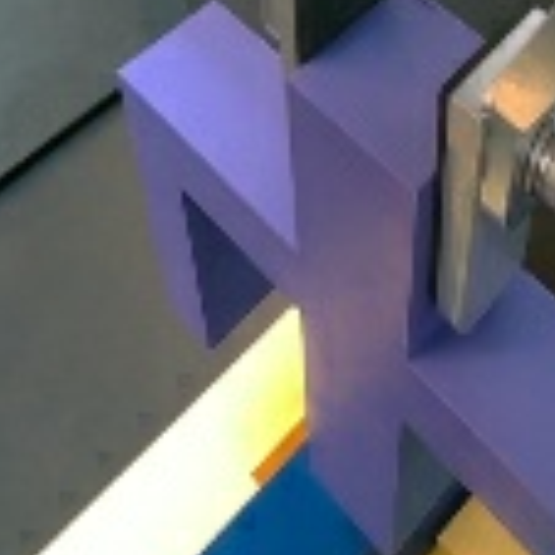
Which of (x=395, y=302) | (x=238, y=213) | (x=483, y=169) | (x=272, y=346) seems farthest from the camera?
(x=272, y=346)

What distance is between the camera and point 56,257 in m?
0.437

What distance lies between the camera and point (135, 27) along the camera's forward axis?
1.662ft

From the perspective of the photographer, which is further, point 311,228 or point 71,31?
point 71,31

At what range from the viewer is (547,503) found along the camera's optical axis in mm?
129

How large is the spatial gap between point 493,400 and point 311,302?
4.5 centimetres

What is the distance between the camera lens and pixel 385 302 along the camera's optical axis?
143 mm

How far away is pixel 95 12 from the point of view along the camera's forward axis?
19.67 inches

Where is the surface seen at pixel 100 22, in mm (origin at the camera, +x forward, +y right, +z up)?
(500, -108, 117)

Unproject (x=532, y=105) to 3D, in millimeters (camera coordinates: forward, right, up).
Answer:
(108, 36, 18)

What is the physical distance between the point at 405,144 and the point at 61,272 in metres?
0.332

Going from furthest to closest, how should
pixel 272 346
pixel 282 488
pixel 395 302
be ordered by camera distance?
1. pixel 272 346
2. pixel 282 488
3. pixel 395 302

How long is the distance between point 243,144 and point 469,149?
0.252ft

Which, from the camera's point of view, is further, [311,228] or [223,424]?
[223,424]

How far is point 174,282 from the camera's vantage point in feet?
0.770

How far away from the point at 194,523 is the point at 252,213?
0.420ft

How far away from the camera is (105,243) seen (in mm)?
436

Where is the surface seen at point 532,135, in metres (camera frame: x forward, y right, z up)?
(0.109, 0.037, 0.015)

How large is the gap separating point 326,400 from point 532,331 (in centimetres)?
5.5

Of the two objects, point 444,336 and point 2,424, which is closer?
point 444,336

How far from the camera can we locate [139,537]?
273mm

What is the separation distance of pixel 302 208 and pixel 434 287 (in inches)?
1.16

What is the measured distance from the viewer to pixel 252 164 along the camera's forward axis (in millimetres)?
178
